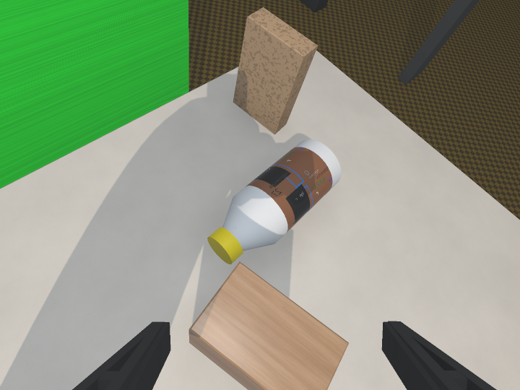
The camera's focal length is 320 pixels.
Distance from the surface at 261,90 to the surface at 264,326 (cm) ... 25
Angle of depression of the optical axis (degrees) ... 61
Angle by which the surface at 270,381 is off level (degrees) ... 0
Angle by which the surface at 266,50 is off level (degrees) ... 90
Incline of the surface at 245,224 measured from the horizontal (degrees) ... 29
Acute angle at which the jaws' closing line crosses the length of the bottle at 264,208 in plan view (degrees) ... 46
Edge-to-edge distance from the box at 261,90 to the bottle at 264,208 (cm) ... 4
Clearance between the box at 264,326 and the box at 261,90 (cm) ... 19
